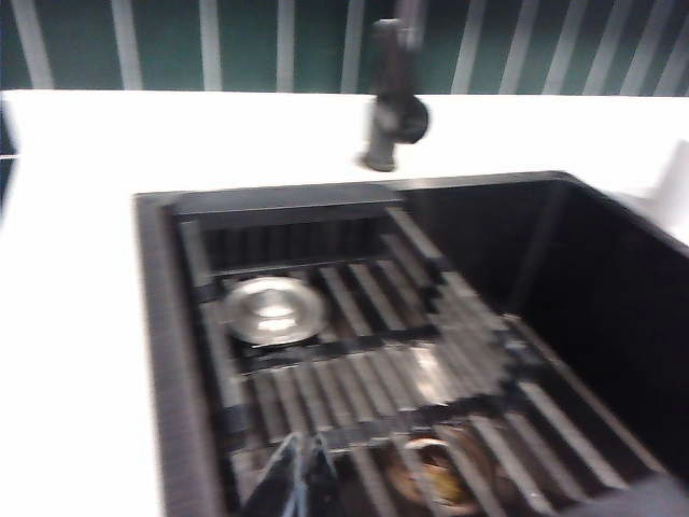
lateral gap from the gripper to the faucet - 5 centimeters right.
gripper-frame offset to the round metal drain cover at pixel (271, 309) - 6 centimeters left / 15 centimeters down / 26 centimeters forward.
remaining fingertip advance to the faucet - 40 centimeters.
